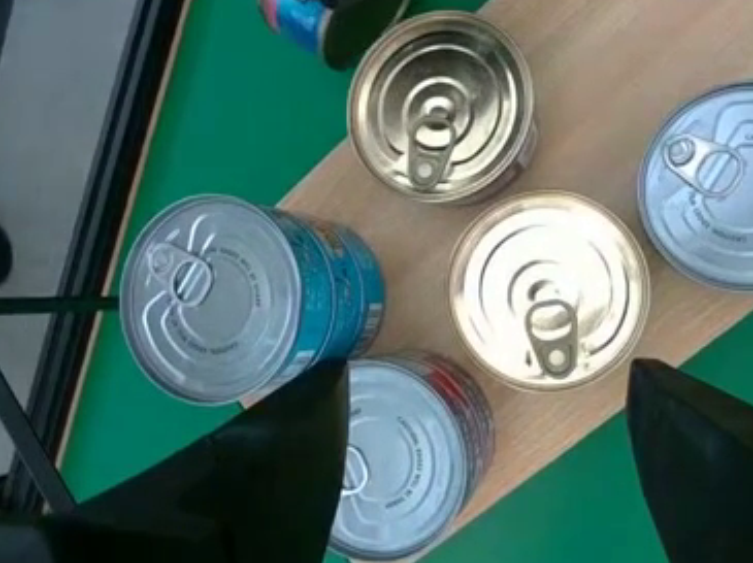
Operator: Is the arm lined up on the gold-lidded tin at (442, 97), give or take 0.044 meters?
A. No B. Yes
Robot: B
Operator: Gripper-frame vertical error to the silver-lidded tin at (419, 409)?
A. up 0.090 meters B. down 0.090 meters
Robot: B
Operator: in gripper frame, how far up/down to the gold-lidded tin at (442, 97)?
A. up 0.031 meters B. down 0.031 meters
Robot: A
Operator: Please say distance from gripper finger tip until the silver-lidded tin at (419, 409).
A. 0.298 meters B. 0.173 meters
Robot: B
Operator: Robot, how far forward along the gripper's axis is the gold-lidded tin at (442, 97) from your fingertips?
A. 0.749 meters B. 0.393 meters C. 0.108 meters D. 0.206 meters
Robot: D
